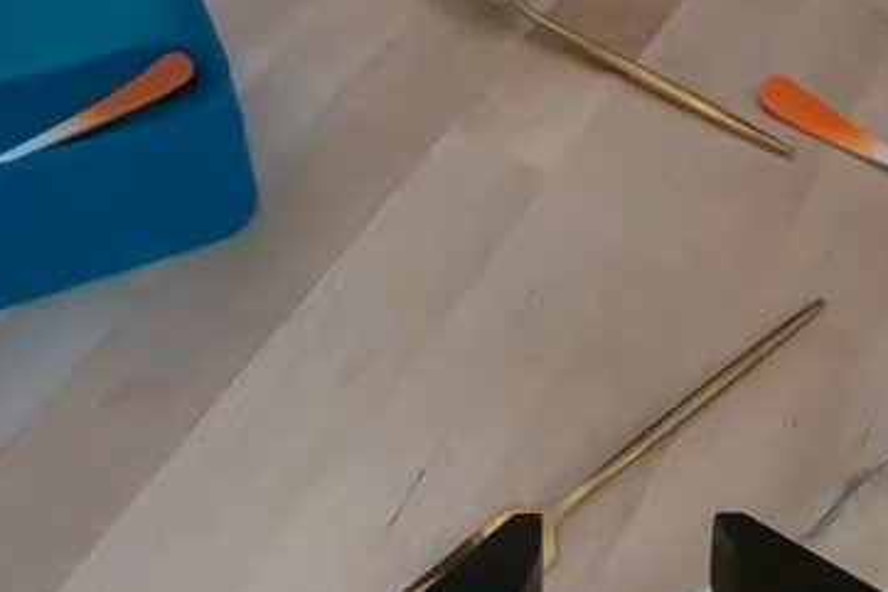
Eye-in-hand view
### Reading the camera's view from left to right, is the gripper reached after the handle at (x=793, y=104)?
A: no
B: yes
A

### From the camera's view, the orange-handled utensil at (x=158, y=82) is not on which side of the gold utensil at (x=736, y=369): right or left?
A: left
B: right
B

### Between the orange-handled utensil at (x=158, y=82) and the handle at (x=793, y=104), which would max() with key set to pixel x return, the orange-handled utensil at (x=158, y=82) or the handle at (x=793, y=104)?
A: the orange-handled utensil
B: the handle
B

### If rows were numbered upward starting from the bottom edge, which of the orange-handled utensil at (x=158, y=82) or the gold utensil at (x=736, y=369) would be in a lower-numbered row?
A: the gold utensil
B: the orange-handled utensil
A

